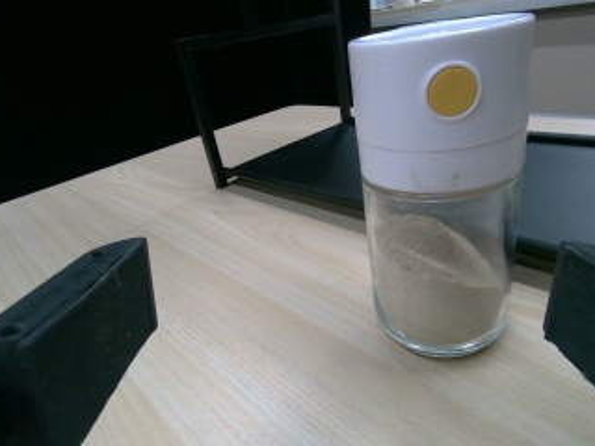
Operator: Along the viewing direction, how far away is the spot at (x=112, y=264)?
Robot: Somewhere near 0.078 m.
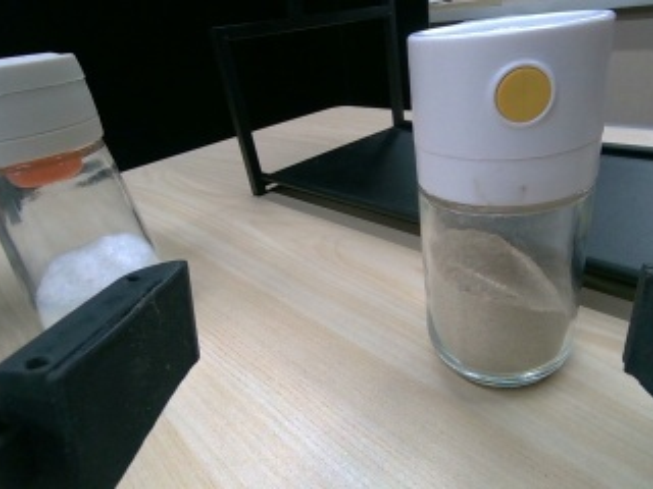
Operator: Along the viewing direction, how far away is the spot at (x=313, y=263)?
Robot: Somewhere near 0.267 m.
